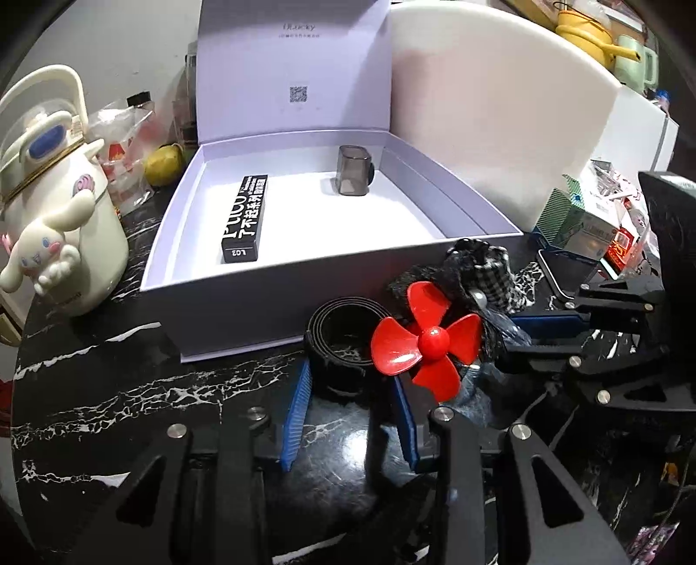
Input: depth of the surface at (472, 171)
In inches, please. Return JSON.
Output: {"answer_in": 9.5}
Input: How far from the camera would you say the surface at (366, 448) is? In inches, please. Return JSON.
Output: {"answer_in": 4.4}
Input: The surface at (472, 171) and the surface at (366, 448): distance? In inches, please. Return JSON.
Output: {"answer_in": 10.8}
